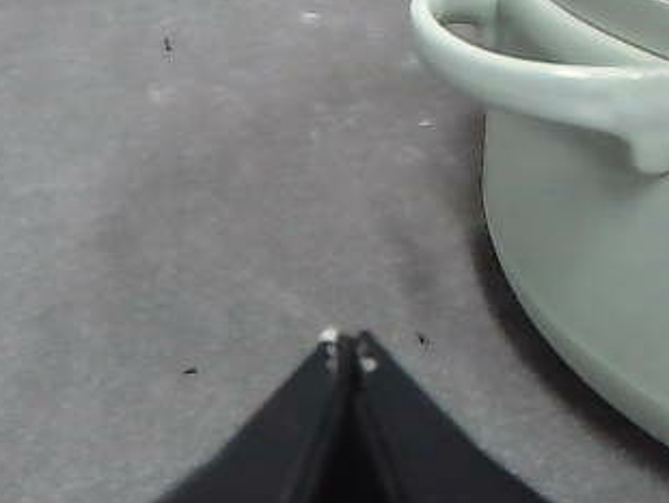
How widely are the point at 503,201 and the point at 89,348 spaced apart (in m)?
0.139

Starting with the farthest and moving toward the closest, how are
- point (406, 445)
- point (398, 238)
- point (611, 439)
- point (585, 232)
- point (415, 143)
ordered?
point (415, 143) → point (398, 238) → point (611, 439) → point (585, 232) → point (406, 445)

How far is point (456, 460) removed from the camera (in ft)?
0.314

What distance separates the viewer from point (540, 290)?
26.3 cm

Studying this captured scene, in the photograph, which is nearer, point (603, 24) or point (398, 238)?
point (603, 24)

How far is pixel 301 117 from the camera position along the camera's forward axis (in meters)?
0.427

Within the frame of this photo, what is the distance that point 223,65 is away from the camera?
472 mm

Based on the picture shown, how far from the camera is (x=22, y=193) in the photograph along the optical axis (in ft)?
1.280

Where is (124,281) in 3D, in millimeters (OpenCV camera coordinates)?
(-72, 10, 341)

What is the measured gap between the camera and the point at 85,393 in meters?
0.300

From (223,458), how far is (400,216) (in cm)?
26.8

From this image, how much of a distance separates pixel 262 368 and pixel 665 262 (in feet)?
0.437

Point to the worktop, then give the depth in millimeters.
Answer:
(33, 145), 420 millimeters

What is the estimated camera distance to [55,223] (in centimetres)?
37.2

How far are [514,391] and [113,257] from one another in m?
0.151

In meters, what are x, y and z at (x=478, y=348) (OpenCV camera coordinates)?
(0.044, 0.030, 0.303)

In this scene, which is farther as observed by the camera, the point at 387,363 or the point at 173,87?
the point at 173,87

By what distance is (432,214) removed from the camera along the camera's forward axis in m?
0.361
